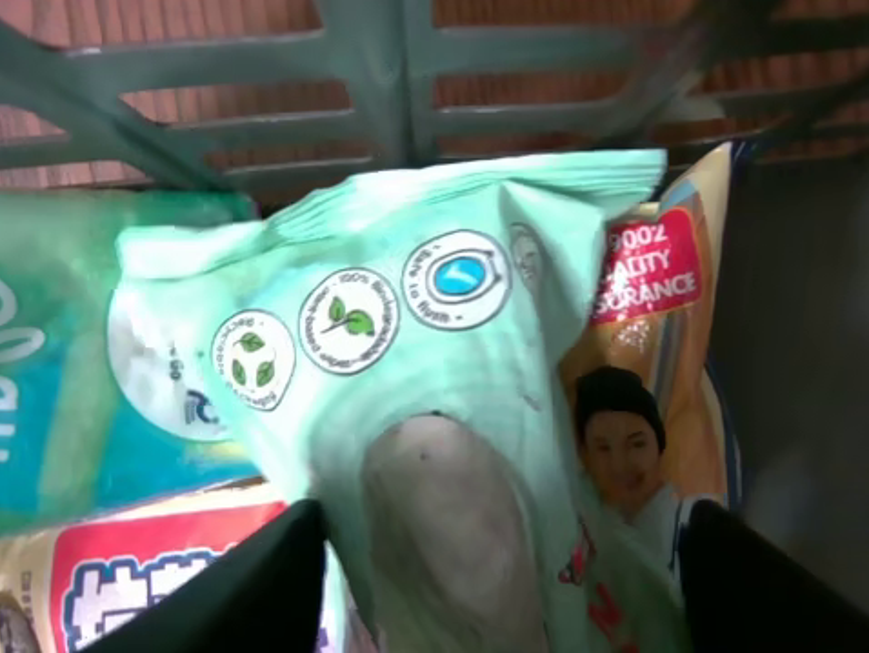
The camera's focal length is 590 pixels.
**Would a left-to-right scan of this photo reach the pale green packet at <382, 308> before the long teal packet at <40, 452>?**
no

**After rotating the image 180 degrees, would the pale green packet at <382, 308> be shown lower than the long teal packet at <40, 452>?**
yes

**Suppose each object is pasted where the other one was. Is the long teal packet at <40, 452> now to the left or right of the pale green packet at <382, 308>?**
right

